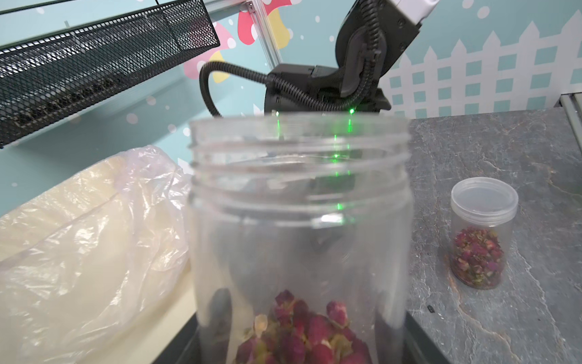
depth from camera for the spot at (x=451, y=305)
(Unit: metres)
0.27 metres

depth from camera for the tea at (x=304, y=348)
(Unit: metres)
0.06 metres

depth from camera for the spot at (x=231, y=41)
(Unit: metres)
0.70 metres

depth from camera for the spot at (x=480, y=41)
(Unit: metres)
0.48 metres

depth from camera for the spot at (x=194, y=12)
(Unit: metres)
0.45 metres

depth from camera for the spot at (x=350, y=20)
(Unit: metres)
0.20 metres

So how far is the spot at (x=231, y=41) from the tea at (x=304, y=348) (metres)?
0.80 metres

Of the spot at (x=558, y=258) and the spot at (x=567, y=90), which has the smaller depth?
The spot at (x=558, y=258)

